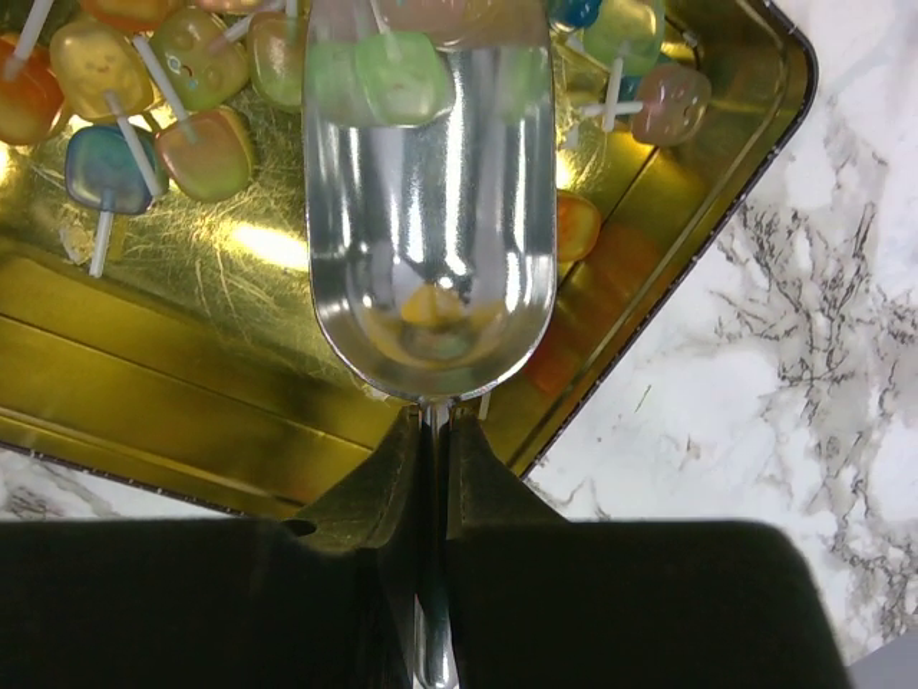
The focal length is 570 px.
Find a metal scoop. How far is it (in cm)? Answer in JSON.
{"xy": [432, 142], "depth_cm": 12.3}
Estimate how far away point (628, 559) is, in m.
0.032
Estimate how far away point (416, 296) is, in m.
0.128
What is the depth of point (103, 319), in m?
0.171
